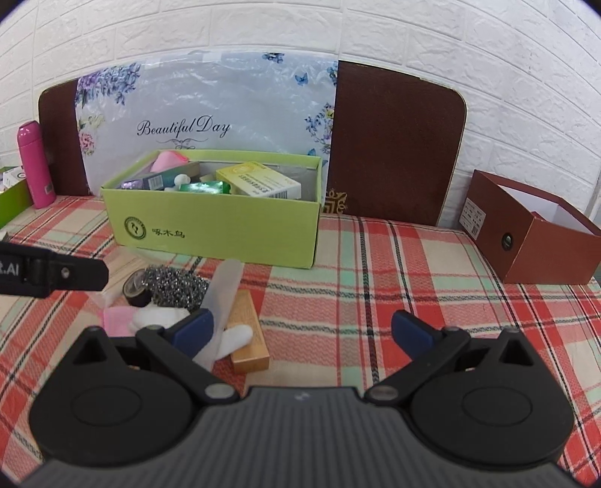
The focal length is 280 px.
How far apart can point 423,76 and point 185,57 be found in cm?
37.2

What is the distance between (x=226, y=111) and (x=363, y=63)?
0.725ft

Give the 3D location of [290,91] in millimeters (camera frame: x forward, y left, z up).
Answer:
(361, 17, 222)

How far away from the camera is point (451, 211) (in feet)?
1.56

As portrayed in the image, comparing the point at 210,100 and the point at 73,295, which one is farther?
the point at 210,100

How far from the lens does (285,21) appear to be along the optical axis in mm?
319

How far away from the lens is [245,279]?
309mm

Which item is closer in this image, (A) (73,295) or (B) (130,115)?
(A) (73,295)

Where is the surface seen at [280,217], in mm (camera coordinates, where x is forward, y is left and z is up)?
(291, 22, 28)

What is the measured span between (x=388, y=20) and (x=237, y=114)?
279 mm

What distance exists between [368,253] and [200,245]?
0.709 feet

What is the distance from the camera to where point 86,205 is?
1.387ft

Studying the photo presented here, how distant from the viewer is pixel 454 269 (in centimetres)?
34.6

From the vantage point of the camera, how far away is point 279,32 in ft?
1.08

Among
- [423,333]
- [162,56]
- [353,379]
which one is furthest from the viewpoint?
[162,56]

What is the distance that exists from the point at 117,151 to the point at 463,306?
0.60 m

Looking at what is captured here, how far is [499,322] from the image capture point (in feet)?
0.89

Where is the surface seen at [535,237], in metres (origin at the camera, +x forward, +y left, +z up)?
(0.277, -0.314, 0.010)

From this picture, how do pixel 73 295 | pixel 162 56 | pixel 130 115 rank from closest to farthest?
pixel 73 295 → pixel 162 56 → pixel 130 115

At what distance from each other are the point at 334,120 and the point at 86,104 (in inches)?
18.06

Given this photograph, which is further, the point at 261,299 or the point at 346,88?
the point at 346,88

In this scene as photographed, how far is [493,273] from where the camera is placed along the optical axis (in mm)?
342

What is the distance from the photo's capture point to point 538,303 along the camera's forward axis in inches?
11.68
